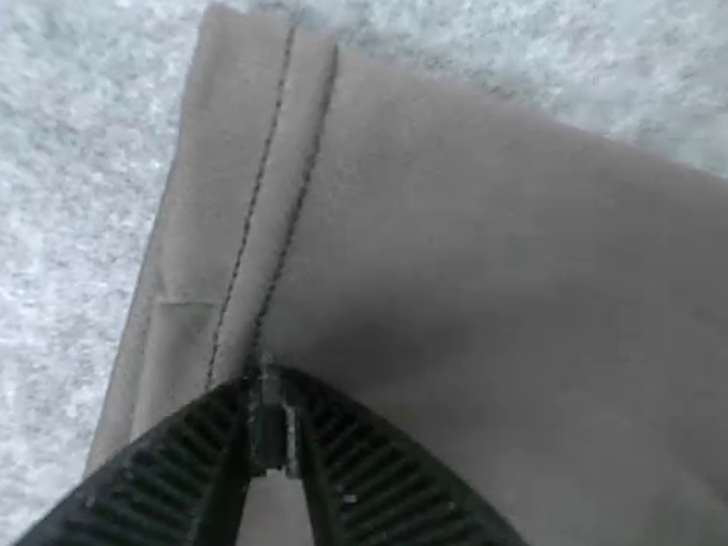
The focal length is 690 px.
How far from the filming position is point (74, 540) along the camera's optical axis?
8.1 cm

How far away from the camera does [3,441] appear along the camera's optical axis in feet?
0.429

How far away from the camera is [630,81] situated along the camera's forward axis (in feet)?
0.381

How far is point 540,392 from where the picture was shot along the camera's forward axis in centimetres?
12.5

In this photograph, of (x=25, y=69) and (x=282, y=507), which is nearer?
(x=25, y=69)

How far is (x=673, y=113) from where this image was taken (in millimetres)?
119

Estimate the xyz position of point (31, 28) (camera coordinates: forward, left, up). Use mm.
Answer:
(103, 51, 38)

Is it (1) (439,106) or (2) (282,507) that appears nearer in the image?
(1) (439,106)

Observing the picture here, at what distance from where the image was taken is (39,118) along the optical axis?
0.108 m

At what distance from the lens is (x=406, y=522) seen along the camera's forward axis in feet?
0.283

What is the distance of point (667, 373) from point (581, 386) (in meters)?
0.015

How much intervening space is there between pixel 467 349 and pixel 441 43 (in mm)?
51

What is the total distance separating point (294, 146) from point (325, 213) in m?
0.012

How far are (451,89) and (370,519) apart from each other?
63 millimetres

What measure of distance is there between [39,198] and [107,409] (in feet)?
0.132

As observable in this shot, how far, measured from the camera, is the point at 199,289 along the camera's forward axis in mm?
112

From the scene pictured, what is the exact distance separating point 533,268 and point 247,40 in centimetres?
5.8

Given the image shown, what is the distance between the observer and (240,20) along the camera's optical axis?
0.104 metres

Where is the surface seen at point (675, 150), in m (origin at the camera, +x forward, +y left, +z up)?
(0.121, -0.052, 0.021)

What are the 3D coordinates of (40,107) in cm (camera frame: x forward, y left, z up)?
(10.8, 5.2, 2.6)
